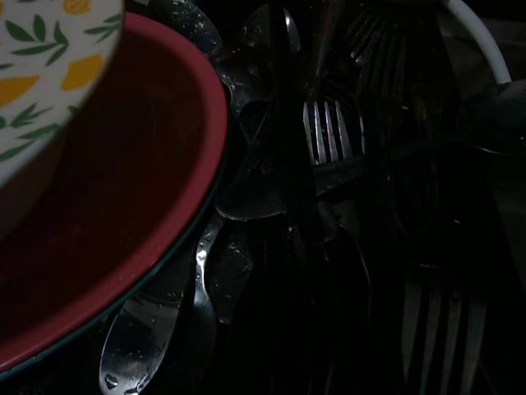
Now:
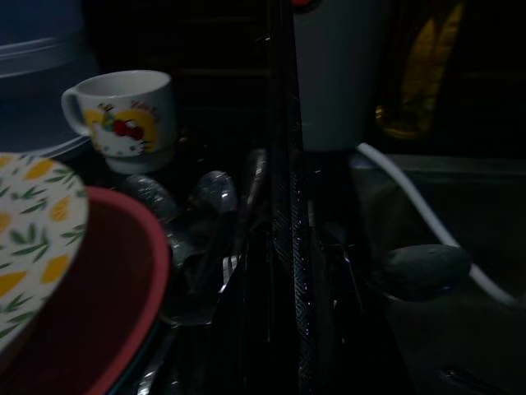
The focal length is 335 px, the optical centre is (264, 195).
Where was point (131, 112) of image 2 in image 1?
out of view
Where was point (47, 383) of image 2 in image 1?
[81, 232]
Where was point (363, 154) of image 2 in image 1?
[452, 13]
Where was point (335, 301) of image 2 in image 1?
on the gripper
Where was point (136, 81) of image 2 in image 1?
out of view
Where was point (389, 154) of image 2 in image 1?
[484, 17]
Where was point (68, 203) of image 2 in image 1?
out of view
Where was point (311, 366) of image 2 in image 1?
on the gripper
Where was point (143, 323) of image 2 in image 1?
[197, 176]
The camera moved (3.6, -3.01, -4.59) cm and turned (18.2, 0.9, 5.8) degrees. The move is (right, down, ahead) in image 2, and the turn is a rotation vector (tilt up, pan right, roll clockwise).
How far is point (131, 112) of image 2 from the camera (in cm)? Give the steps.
Same point in image 1: out of view, so can't triangulate
Depth ≈ 29.4 cm
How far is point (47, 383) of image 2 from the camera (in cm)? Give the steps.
Same point in image 1: (81, 232)
Lens distortion: small
Without the rotation = (81, 232) rotated by (-18.2, -0.9, -5.8) degrees = (66, 370)
Parallax in x = 66 − 47 = 19 px
Pixels from centre = 66 − 264 = -198 px
Depth = (focal length × move right − pixels from centre × move ahead) ÷ parallax = (335 × 3.6 − (-198) × (-4.59)) ÷ 19 = (1206 − 908.82) ÷ 19 = 297.18 ÷ 19 = 15.6 cm
